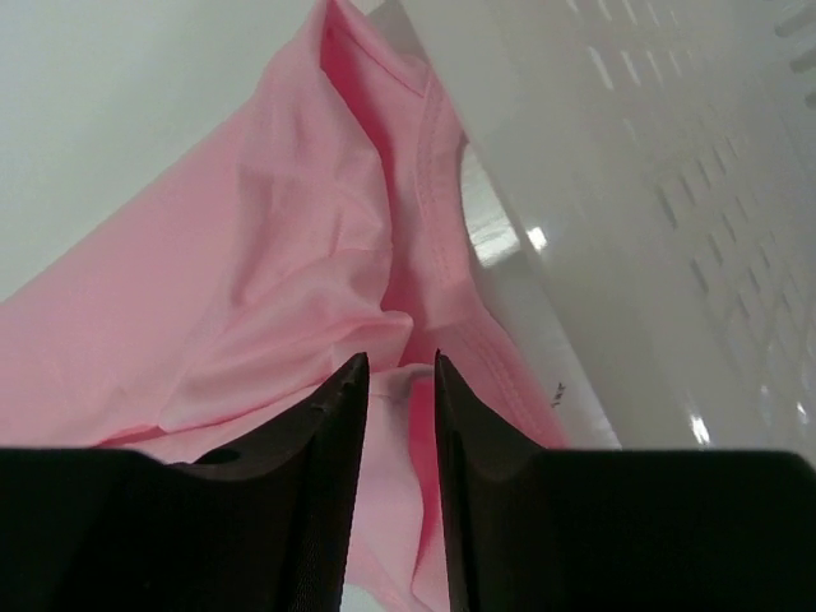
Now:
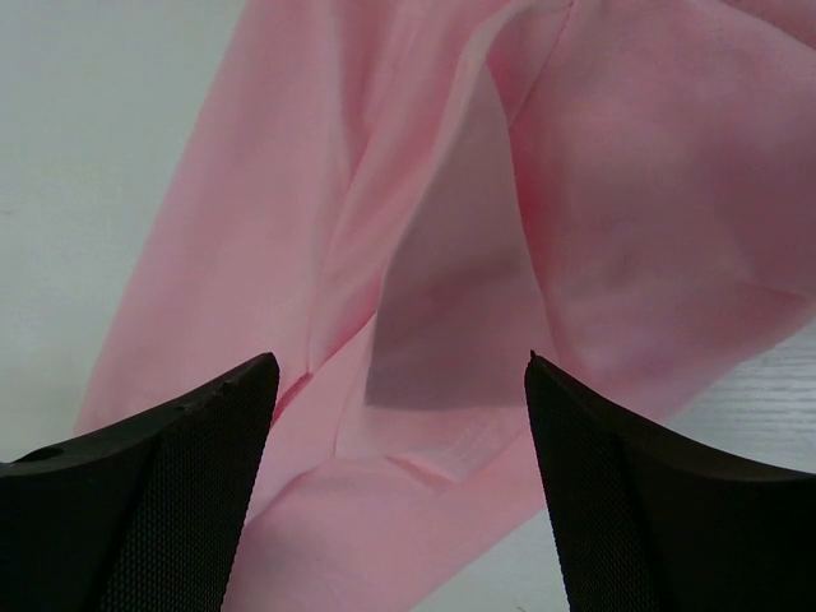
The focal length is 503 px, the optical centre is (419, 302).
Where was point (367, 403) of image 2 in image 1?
hidden
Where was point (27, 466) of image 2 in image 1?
on the gripper
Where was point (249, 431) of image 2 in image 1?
on the gripper
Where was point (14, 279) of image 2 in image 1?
hidden
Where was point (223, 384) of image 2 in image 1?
on the gripper
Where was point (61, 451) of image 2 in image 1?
on the gripper
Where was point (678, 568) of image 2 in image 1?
on the gripper
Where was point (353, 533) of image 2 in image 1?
out of view
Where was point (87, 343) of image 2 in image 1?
hidden
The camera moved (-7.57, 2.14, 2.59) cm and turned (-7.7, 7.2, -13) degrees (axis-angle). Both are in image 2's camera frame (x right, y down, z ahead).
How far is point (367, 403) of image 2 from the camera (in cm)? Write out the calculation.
Match in image 1: hidden, so can't triangulate
Depth by eye: about 19.8 cm
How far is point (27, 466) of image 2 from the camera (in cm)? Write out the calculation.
Match in image 1: it moves with the camera, so can't triangulate
Depth by eye: about 7.0 cm
